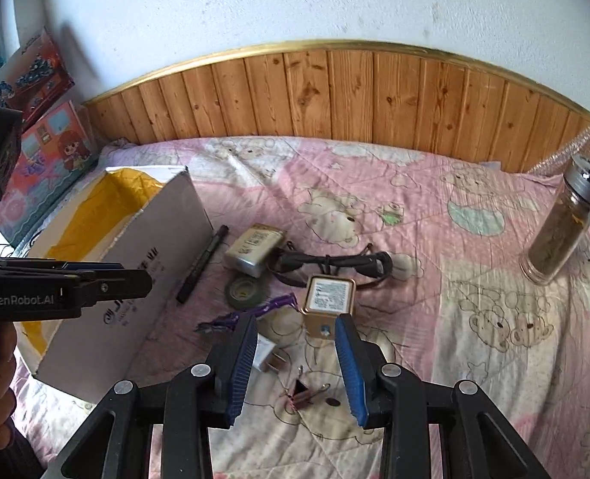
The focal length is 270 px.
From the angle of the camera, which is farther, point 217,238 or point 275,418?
point 217,238

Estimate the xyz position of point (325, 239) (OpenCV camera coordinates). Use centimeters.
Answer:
(4.1, 0.0, 36.1)

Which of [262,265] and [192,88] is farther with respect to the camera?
[192,88]

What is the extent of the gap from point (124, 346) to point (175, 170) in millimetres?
231

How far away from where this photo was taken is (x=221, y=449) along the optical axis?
0.610 feet

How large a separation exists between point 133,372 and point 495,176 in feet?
2.330

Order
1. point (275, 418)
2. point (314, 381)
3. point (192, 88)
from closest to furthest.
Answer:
point (275, 418) → point (314, 381) → point (192, 88)

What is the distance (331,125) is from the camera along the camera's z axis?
54.7 cm

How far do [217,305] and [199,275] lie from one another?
55mm

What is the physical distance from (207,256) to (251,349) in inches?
10.63

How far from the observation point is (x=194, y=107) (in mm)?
602

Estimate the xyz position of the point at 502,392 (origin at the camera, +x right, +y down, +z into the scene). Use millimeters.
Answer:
(221, 159, 179)

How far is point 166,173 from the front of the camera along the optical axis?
0.328m

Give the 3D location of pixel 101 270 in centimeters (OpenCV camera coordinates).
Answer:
(-11.3, 1.7, 12.3)

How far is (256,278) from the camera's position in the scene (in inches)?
12.56

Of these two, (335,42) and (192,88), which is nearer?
(335,42)

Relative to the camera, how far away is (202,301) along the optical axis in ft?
1.022

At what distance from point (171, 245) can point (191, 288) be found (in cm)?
6.2

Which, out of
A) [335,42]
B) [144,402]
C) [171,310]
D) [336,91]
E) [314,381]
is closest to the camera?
[144,402]

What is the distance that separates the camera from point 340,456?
175 millimetres

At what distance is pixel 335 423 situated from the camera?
0.199 meters

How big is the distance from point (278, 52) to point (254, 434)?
0.627 meters

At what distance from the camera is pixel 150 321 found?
284mm
